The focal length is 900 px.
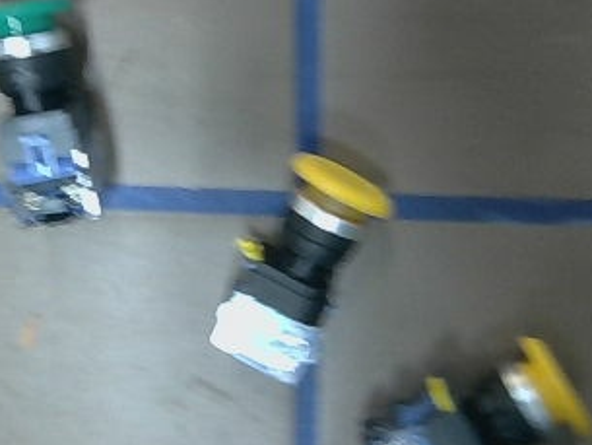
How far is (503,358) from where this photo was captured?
1.187 feet

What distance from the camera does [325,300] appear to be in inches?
13.08

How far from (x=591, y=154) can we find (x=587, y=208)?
21 mm

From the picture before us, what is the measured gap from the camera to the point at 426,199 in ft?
1.147

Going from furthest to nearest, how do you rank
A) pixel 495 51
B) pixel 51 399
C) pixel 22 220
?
pixel 51 399
pixel 495 51
pixel 22 220

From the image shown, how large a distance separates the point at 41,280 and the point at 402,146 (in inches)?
5.94

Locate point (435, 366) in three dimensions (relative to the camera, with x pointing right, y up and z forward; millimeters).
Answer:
(54, -56, 363)

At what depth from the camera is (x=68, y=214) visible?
315mm

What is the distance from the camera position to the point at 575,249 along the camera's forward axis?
0.353 meters

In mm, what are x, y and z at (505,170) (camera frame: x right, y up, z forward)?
(78, 20, 347)

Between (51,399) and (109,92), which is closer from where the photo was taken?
(109,92)

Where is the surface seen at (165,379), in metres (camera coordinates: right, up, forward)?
(-0.052, -0.063, 0.361)

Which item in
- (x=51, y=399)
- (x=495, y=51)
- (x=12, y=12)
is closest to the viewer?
(x=12, y=12)

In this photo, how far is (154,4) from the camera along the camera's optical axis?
333mm

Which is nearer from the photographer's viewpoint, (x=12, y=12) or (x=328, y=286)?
(x=12, y=12)

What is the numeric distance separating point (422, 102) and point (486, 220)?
0.169 ft

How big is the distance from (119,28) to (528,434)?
0.211m

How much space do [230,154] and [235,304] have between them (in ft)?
0.191

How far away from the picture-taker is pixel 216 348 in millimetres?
360

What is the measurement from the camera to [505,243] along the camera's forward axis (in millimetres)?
353

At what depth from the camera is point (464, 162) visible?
347mm

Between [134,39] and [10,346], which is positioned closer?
[134,39]

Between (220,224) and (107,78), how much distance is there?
71mm
